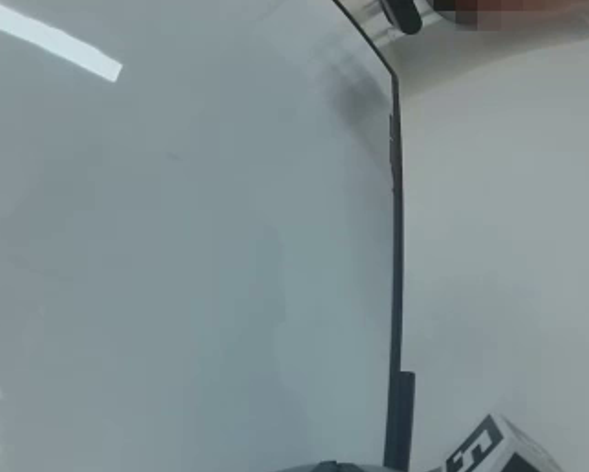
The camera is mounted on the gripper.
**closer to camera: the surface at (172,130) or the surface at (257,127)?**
surface at (172,130)

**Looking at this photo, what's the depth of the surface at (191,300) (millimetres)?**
157

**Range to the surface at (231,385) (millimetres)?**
153

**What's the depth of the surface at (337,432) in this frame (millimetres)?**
194

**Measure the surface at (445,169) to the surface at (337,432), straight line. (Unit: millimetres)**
1133

